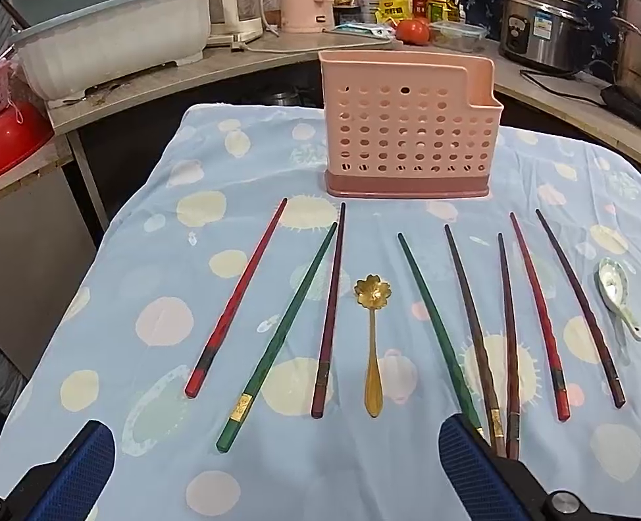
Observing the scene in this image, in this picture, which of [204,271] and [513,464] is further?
[204,271]

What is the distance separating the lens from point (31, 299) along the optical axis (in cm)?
70.3

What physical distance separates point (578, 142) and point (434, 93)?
36.3cm

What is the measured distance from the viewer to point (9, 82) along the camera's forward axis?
23.91 inches

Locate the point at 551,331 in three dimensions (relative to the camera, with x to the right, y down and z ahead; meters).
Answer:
(0.187, 0.051, 0.285)

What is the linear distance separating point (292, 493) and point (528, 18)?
3.852 feet

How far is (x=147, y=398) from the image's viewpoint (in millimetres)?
240

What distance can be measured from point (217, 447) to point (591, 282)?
1.170 ft

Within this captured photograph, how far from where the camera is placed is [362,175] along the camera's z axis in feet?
1.381

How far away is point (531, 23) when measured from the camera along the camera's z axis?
84.5cm

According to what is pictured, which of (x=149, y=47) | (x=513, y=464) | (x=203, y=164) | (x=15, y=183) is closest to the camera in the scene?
(x=513, y=464)

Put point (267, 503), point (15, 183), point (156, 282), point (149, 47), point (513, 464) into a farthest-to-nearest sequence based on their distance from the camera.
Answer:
point (149, 47) → point (15, 183) → point (156, 282) → point (267, 503) → point (513, 464)

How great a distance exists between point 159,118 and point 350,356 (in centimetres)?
64.8

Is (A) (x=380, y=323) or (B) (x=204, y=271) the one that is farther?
(B) (x=204, y=271)

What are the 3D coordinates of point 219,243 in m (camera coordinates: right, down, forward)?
(-0.094, -0.017, 0.371)

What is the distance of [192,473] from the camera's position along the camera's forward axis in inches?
7.95

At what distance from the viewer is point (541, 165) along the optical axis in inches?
19.30

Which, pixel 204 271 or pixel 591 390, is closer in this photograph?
pixel 591 390

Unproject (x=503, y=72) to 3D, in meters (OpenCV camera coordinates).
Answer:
(0.453, -0.461, 0.842)

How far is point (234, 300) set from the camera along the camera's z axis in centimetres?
31.6

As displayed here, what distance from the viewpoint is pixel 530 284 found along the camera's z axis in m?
0.328

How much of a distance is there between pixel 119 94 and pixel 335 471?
2.308ft

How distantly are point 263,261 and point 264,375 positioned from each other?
0.120 meters
